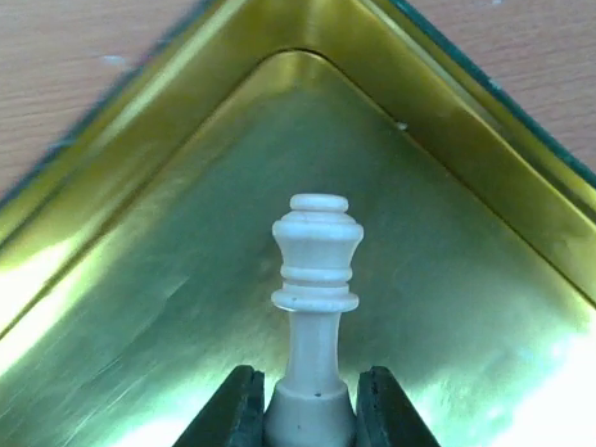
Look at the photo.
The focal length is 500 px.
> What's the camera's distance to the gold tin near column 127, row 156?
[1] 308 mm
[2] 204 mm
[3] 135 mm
3
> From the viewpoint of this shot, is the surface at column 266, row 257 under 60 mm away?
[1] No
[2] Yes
1
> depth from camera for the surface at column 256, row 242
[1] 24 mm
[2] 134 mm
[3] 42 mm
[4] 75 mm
2
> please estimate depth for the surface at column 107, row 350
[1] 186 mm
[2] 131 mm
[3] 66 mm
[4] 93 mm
2
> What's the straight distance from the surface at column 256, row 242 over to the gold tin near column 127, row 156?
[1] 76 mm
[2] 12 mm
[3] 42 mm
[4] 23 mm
3
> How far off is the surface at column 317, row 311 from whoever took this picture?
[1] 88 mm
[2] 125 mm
1
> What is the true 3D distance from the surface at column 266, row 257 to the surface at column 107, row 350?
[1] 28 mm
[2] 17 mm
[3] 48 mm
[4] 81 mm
3
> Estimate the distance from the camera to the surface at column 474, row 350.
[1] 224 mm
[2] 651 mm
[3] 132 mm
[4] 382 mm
3
